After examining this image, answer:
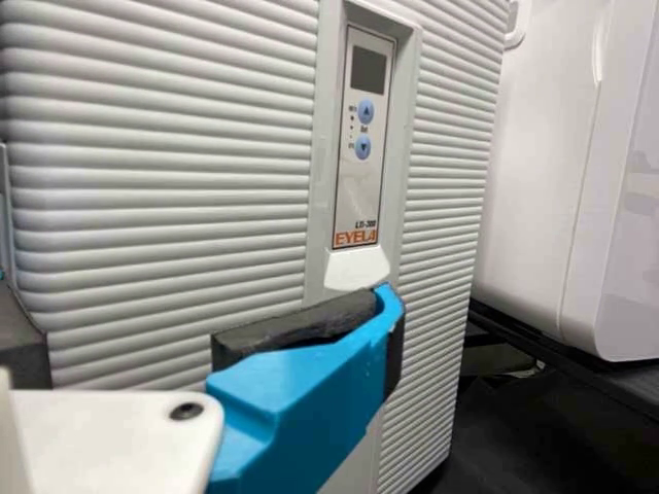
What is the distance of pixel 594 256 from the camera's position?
315mm

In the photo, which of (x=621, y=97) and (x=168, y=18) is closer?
(x=168, y=18)

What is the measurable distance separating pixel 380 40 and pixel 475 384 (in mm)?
390

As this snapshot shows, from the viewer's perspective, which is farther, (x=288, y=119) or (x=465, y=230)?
(x=465, y=230)

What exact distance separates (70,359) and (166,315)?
3.6 centimetres

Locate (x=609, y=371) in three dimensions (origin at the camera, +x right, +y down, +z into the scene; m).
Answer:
(0.204, 0.092, 0.336)

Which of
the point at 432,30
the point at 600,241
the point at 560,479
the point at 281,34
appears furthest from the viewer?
the point at 560,479

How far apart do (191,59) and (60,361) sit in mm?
119

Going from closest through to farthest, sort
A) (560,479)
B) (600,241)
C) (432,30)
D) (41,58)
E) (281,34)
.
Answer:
(41,58) → (281,34) → (432,30) → (600,241) → (560,479)

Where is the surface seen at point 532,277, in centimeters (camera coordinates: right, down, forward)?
(15.7, 2.6, 35.4)

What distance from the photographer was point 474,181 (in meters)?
0.325

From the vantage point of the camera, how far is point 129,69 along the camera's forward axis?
0.523 feet

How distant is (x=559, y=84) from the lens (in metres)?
0.332

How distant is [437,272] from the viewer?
0.312 m

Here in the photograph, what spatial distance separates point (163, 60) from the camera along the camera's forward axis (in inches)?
6.54

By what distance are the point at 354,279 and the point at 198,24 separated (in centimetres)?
14.3

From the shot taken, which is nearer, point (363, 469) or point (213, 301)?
point (213, 301)

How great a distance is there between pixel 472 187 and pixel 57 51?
261 millimetres

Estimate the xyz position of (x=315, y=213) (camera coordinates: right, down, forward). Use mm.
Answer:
(-5, -15, 227)

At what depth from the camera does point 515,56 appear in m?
0.362

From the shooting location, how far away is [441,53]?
272mm

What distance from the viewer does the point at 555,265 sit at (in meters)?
0.338

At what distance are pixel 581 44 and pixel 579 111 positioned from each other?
1.77 inches
